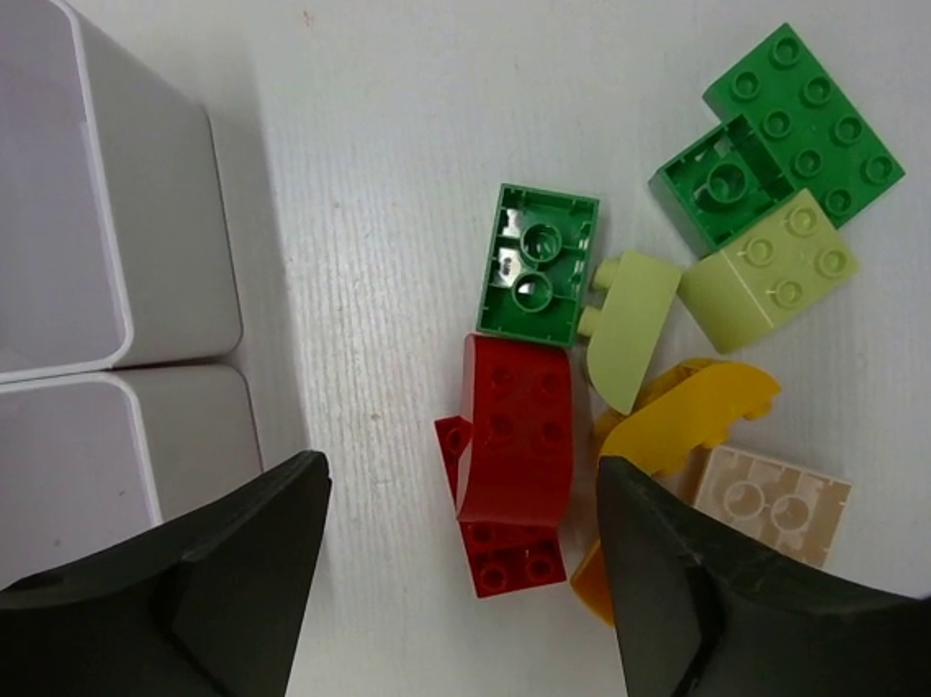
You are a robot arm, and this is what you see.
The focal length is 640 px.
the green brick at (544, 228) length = 4.7 centimetres
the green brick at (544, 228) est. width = 3.2 centimetres
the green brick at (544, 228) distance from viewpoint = 20.6 centimetres
